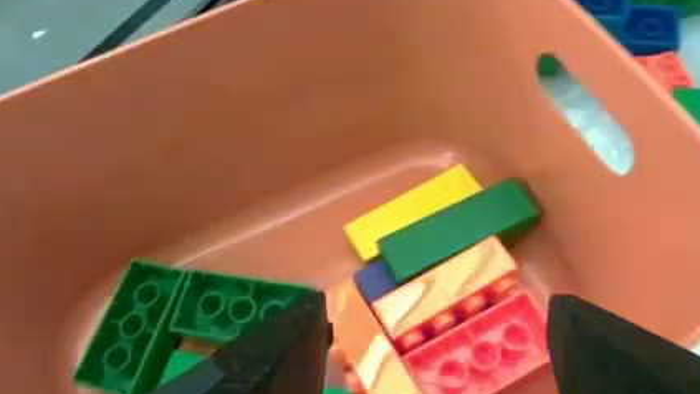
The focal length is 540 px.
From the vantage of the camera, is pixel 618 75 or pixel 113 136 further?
pixel 113 136

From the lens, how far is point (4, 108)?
0.693 ft

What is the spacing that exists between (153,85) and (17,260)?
4.27 inches

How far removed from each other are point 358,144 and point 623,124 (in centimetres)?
14.5

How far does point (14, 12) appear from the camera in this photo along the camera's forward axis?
74.46 inches

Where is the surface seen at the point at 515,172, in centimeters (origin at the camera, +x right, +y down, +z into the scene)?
(8.2, -1.2, 26.4)

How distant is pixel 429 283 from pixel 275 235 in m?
0.099

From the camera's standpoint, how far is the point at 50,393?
250 millimetres

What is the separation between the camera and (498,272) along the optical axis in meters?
0.232

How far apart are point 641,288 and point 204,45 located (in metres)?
0.197

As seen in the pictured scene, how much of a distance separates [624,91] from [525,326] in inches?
3.91

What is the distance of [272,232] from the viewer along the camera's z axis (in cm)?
29.7

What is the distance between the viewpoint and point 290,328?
0.088 meters

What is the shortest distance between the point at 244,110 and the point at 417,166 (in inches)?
4.09

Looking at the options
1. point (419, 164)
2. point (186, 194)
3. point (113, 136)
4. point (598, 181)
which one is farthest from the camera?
point (419, 164)

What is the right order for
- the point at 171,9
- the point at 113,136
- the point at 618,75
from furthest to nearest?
the point at 171,9
the point at 113,136
the point at 618,75

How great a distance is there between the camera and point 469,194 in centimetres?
26.2

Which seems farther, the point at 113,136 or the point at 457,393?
the point at 113,136

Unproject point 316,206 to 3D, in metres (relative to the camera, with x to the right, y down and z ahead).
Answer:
(-0.018, 0.005, 0.301)

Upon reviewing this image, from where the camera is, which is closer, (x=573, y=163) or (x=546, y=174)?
(x=573, y=163)

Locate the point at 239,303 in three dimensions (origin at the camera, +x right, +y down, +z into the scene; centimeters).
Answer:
(-5.3, 5.2, 25.8)

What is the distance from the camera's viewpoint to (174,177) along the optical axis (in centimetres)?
26.5

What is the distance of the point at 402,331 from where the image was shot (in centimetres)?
22.5
